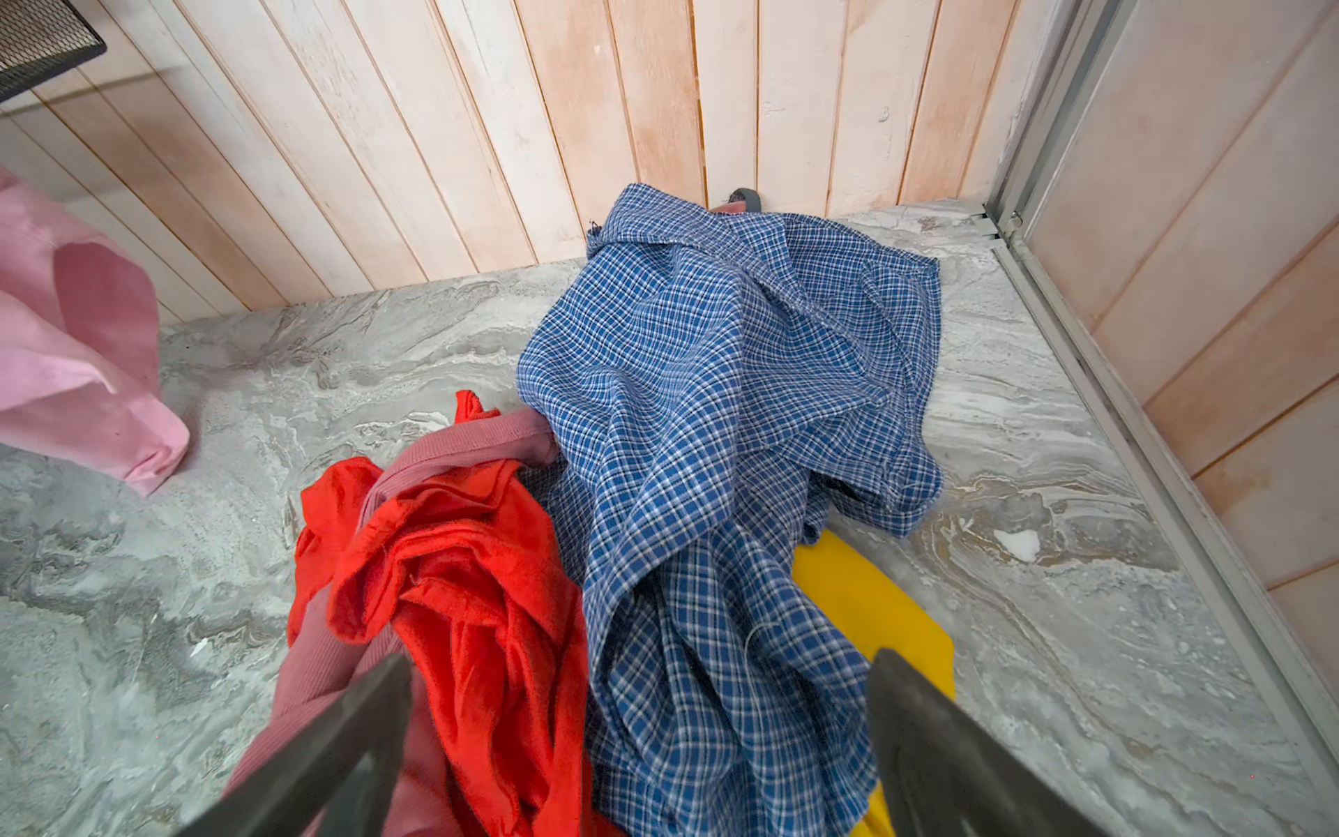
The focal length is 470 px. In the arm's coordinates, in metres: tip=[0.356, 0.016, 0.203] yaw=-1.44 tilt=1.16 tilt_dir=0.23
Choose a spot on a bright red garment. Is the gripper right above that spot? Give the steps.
Bright red garment: at (448, 570)
Where the gripper would land: (682, 726)
Offset right in the picture ~ -0.093 m
Offset up in the picture ~ 0.055 m
Picture right, in the arm's axes = (cos(yaw), sin(yaw)) = (cos(-1.44), sin(-1.44)) = (0.130, -0.991)
Picture up, in the arm's axes = (-sin(yaw), cos(yaw)) = (0.991, 0.130)
Move = offset right * picture right + offset up * picture up = -0.093 * (0.130, -0.991) + 0.055 * (0.991, 0.130) = (0.042, 0.099) m
New position = tip + move = (0.356, 0.016) + (0.042, 0.099) = (0.398, 0.115) m
Length of the move = sqrt(0.042**2 + 0.099**2) = 0.108 m
Lined up (within 0.02 m)? 0.108 >= 0.02, so no
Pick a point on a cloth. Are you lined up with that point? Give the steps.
Cloth: at (727, 370)
Where the gripper would land: (682, 726)
Offset right in the picture ~ 0.031 m
Offset up in the picture ~ 0.119 m
Picture right, in the arm's axes = (cos(yaw), sin(yaw)) = (cos(-1.44), sin(-1.44)) = (0.130, -0.991)
Picture up, in the arm's axes = (-sin(yaw), cos(yaw)) = (0.991, 0.130)
Move = offset right * picture right + offset up * picture up = 0.031 * (0.130, -0.991) + 0.119 * (0.991, 0.130) = (0.122, -0.015) m
New position = tip + move = (0.356, 0.016) + (0.122, -0.015) = (0.478, 0.001) m
Length of the move = sqrt(0.122**2 + (-0.015)**2) = 0.123 m
Lined up (within 0.02 m)? 0.123 >= 0.02, so no
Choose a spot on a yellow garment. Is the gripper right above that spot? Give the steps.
Yellow garment: at (872, 612)
Where the gripper would land: (682, 726)
Offset right in the picture ~ 0.082 m
Offset up in the picture ~ 0.046 m
Picture right, in the arm's axes = (cos(yaw), sin(yaw)) = (cos(-1.44), sin(-1.44)) = (0.130, -0.991)
Picture up, in the arm's axes = (-sin(yaw), cos(yaw)) = (0.991, 0.130)
Move = offset right * picture right + offset up * picture up = 0.082 * (0.130, -0.991) + 0.046 * (0.991, 0.130) = (0.056, -0.075) m
New position = tip + move = (0.356, 0.016) + (0.056, -0.075) = (0.412, -0.059) m
Length of the move = sqrt(0.056**2 + (-0.075)**2) = 0.094 m
Lined up (within 0.02 m)? 0.094 >= 0.02, so no
